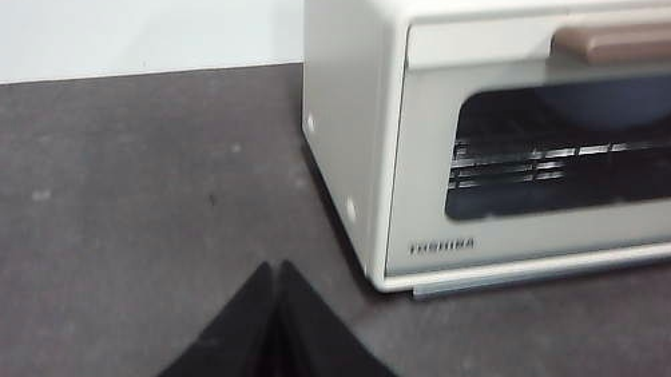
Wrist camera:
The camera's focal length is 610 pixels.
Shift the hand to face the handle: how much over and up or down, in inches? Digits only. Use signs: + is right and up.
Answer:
[7.1, 0.4]
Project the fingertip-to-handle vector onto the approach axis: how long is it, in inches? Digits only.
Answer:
7.0
